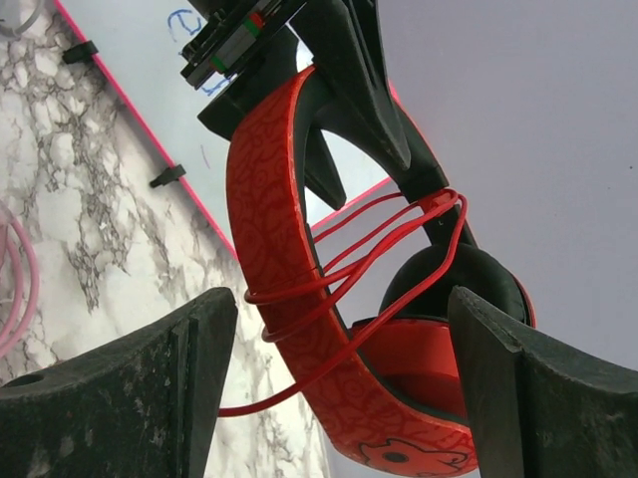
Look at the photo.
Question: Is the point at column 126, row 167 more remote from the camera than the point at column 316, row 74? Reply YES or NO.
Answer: YES.

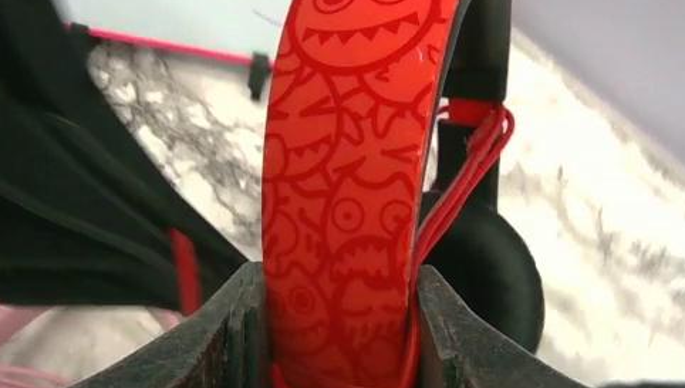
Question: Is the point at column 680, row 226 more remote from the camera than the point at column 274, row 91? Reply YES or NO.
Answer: YES.

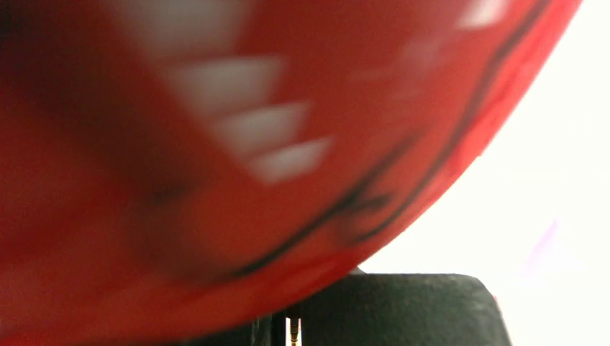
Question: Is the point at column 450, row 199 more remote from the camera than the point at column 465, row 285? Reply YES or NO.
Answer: YES.

